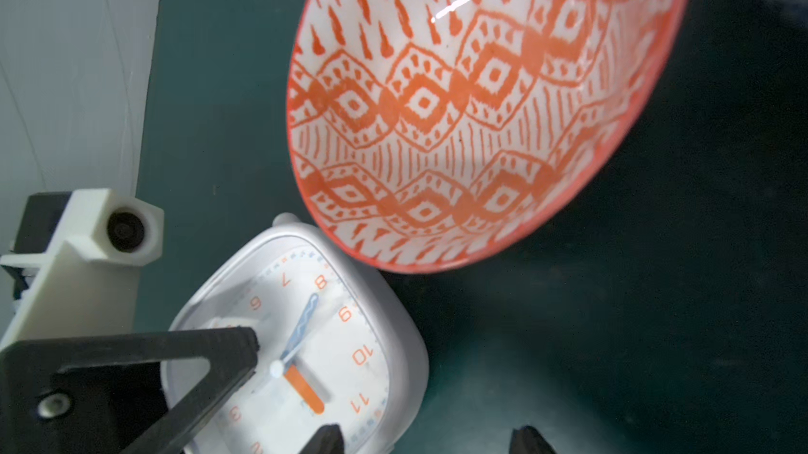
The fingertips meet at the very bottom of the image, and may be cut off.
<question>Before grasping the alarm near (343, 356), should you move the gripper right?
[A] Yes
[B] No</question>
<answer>[B]</answer>
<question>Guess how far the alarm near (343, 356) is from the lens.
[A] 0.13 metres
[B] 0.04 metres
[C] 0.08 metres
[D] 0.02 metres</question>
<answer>[A]</answer>
